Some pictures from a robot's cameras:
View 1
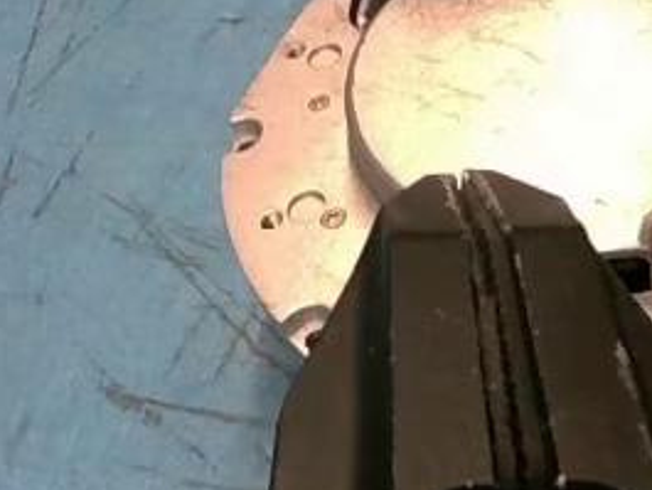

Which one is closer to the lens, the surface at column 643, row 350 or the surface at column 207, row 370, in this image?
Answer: The surface at column 643, row 350 is closer.
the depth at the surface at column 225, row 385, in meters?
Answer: 0.15 m.
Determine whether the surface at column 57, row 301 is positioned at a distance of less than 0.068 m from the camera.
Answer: no
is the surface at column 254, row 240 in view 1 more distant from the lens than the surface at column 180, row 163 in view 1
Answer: no
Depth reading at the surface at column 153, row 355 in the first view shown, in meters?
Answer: Its depth is about 0.16 m.
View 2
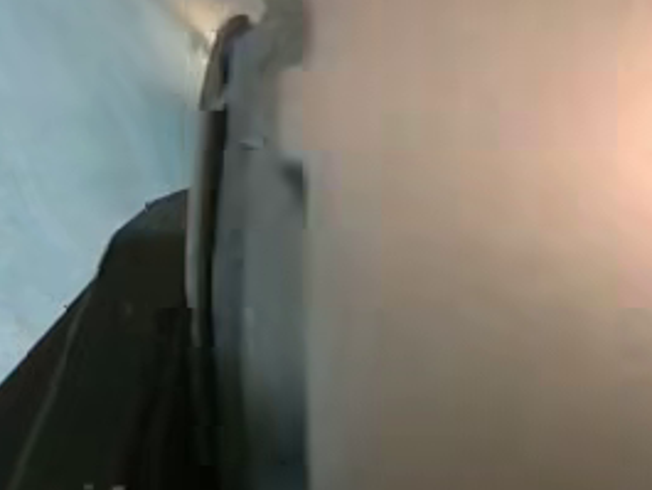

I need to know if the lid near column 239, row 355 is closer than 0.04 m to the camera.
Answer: no
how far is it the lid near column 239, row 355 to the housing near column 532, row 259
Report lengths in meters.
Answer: They're about 0.02 m apart.
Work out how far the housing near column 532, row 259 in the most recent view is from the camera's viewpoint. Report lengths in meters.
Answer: Its depth is about 0.06 m.
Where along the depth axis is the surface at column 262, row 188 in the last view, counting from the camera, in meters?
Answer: Estimated at 0.07 m.
